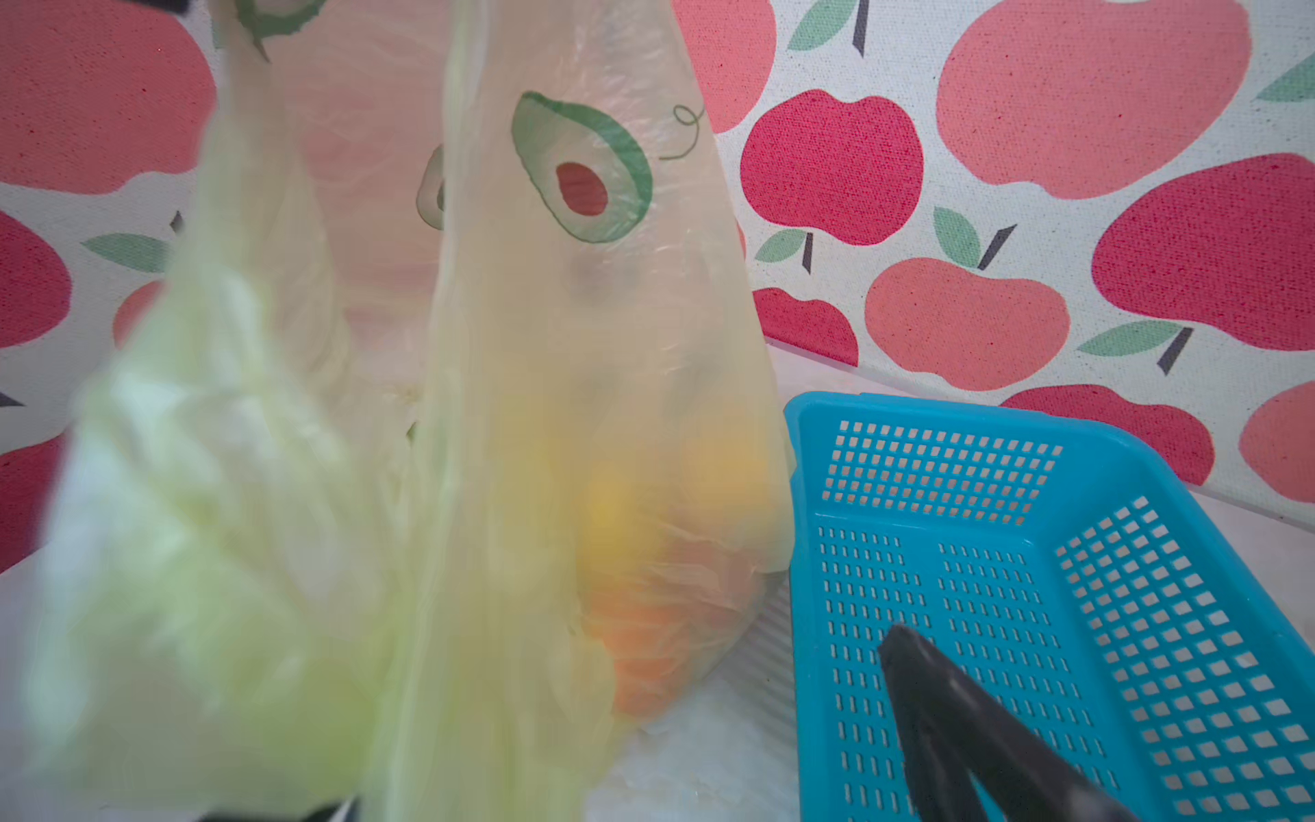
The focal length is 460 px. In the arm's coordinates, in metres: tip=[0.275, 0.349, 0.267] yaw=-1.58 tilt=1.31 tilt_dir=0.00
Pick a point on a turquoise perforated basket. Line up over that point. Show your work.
Turquoise perforated basket: pixel (997, 569)
Going straight down, the gripper lands: below the picture
Offset right in the picture ≈ 0.274 m
Offset up in the picture ≈ 0.162 m
Picture right, in the arm's axes = (cos(yaw), sin(yaw)) = (cos(-1.58), sin(-1.58)) = (-0.009, -1.000)
Picture up, in the arm's axes = (-sin(yaw), cos(yaw)) = (1.000, -0.009)
Move = offset right × picture right + offset up × picture up = 0.274 × (-0.009, -1.000) + 0.162 × (1.000, -0.009) = (0.160, -0.275) m
New position = tip + move = (0.275, 0.349) + (0.160, -0.275) = (0.435, 0.074) m
Distance to move = √(0.160² + (-0.275)²) = 0.318 m
Lined up already (within 0.02 m)? 0.318 ≥ 0.02, so no
